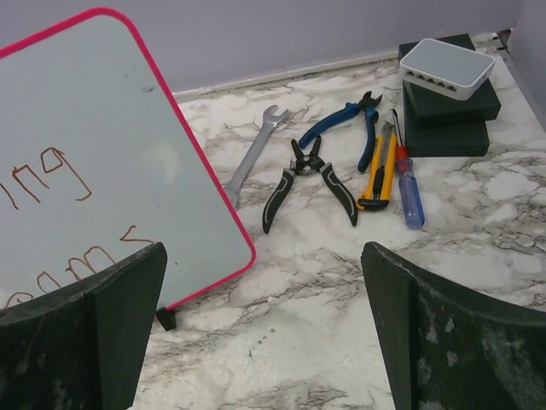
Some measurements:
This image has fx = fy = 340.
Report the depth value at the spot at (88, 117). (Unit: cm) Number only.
29
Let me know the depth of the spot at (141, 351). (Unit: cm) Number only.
12
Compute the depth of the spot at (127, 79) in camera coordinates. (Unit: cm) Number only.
29
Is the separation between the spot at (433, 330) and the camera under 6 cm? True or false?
false
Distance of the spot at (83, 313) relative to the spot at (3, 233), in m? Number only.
0.31
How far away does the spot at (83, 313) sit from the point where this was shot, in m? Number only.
0.09
